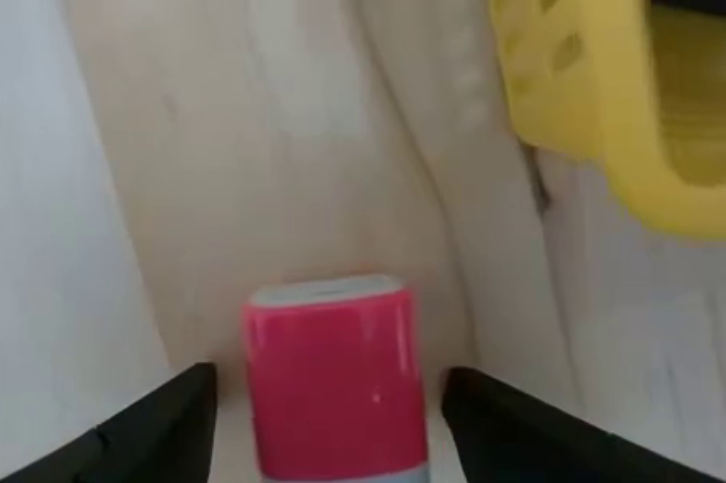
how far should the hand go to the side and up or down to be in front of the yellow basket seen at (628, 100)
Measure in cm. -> 2.3 centimetres right / 5.6 centimetres up
